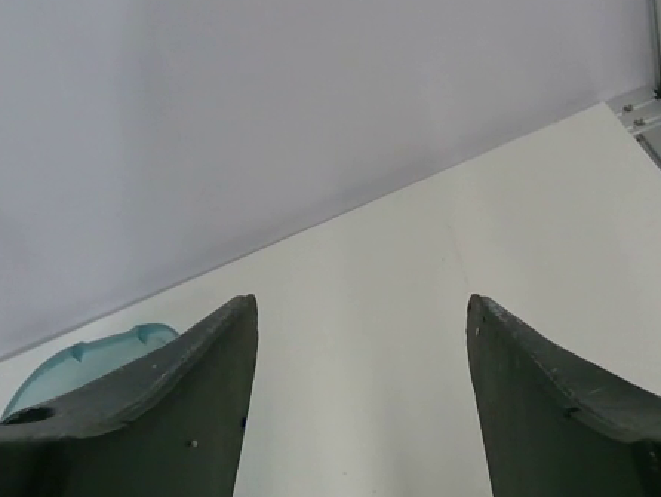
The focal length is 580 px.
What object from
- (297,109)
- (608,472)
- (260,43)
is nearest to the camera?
(608,472)

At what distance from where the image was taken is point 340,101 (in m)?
0.661

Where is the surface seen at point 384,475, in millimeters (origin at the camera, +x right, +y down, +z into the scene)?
(47, 196, 499)

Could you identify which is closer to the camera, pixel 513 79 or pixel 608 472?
pixel 608 472

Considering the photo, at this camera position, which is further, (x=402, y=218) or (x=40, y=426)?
(x=402, y=218)

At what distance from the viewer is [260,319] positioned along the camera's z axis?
699mm

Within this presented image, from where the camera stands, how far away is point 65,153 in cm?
68.9

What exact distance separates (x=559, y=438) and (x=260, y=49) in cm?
59.4

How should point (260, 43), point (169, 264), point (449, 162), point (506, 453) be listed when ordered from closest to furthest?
point (506, 453) < point (260, 43) < point (449, 162) < point (169, 264)

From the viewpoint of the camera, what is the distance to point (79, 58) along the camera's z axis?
61.0cm

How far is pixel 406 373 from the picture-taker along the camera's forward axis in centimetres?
55.4

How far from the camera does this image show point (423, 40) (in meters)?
0.614

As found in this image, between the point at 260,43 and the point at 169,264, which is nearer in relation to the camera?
the point at 260,43

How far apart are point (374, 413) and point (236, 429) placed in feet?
1.433

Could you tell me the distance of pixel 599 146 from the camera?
2.035 ft

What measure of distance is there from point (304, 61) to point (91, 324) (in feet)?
1.680

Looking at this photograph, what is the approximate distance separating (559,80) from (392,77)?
19.7cm

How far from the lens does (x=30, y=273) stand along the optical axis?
0.822 meters

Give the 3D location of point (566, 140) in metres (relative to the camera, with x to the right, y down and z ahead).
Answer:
(0.272, -0.125, 0.650)

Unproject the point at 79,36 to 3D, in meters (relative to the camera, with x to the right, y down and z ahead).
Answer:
(-0.253, -0.214, 0.594)

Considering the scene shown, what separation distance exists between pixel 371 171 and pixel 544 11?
0.269 metres

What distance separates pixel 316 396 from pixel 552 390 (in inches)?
20.58

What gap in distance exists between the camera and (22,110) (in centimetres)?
64.8
